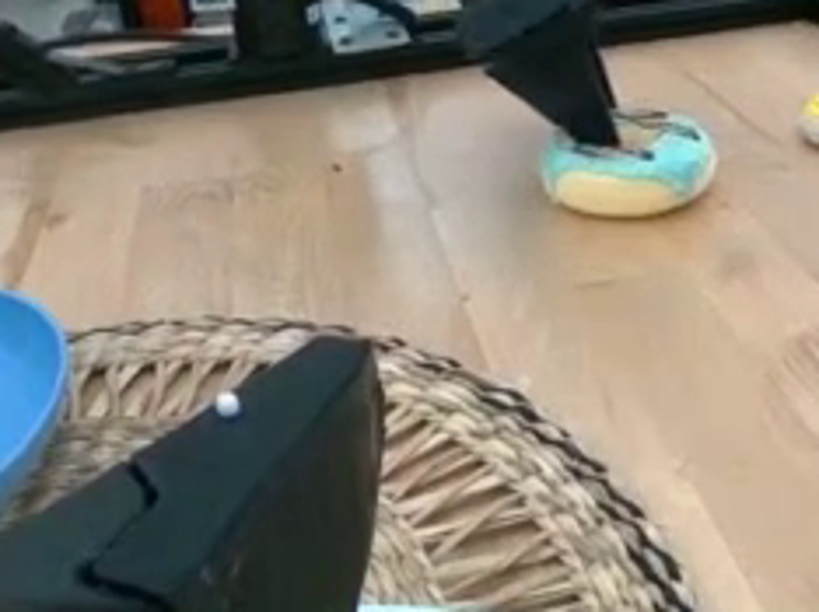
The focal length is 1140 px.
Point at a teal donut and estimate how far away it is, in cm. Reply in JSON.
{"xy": [666, 169], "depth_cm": 51.6}
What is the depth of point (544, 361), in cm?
42.0
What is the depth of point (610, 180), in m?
0.517
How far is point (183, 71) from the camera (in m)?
0.707
